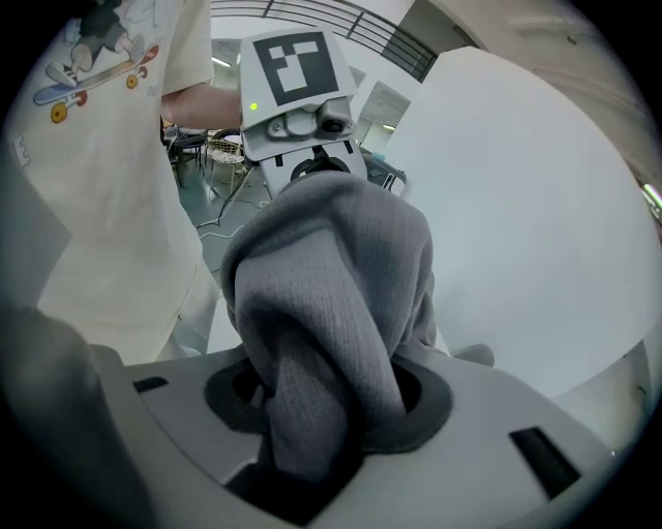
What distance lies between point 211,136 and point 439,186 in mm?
3487

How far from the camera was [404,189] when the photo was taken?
76.51 inches

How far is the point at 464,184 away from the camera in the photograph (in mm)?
1139

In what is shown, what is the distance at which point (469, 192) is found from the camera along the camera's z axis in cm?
109.7

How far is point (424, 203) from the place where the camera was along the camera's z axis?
5.278ft

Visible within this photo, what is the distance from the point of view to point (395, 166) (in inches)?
86.96

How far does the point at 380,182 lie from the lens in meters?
1.692

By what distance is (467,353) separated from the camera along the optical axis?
759mm

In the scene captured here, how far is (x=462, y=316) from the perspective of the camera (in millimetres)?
1005

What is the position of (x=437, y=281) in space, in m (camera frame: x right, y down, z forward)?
(0.993, 0.173, 1.316)

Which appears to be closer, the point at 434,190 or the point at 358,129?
the point at 434,190

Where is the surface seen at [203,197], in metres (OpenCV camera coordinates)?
(-1.746, -0.888, 1.667)

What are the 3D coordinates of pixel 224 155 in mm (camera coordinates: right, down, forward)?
(-1327, -1337, 1476)

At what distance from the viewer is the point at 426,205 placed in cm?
157.7

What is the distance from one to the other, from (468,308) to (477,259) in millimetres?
397

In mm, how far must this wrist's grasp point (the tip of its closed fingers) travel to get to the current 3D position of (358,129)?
8763

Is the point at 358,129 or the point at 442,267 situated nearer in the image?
the point at 442,267

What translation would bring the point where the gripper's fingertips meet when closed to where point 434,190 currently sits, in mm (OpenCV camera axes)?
(1164, -875, 1376)

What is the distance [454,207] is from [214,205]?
9.042 ft

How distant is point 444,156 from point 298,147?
7.063 ft

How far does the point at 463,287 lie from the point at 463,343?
0.450 meters

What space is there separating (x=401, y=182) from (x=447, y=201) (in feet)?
2.120
